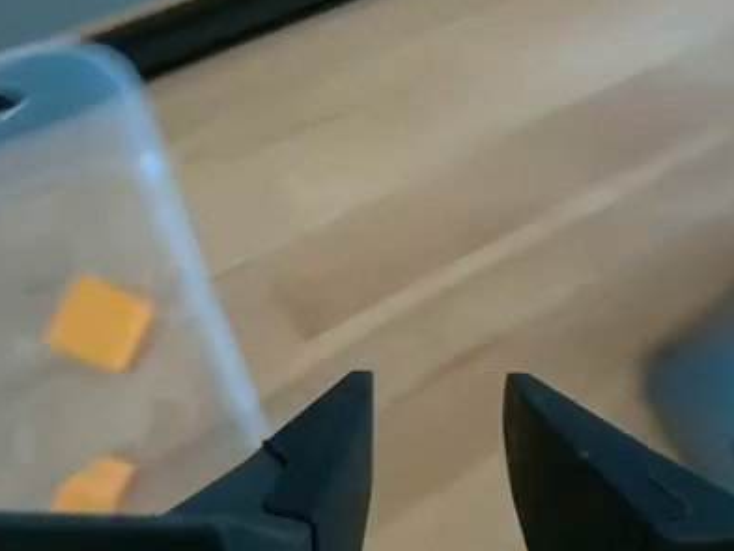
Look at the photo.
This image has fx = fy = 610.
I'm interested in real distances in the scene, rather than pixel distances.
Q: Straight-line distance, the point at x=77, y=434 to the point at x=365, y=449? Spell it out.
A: Twenty-three centimetres.
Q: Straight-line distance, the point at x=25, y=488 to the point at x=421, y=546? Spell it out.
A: Eighteen centimetres.
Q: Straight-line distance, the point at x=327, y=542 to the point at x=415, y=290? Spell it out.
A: Twenty-five centimetres.
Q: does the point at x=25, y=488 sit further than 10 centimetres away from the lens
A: Yes.
